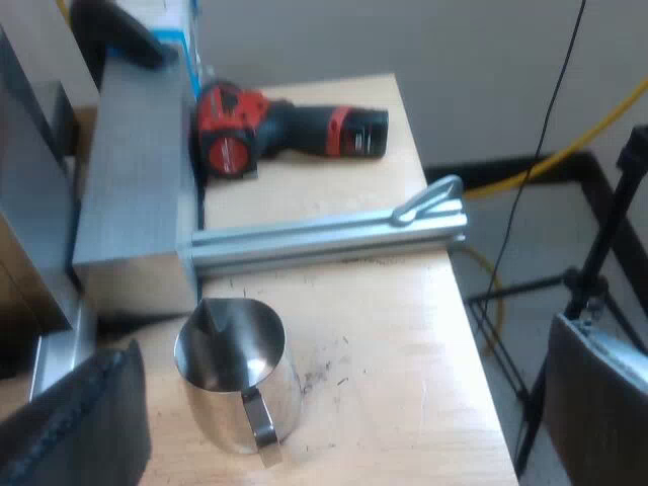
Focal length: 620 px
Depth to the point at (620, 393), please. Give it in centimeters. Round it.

8 cm.

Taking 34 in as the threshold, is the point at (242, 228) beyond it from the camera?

No.

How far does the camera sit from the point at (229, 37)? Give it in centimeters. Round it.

120 cm.

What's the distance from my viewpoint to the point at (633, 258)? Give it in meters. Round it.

1.46 m.

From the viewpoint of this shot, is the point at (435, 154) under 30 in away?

No.

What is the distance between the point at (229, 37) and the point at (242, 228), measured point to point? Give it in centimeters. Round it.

78 cm.

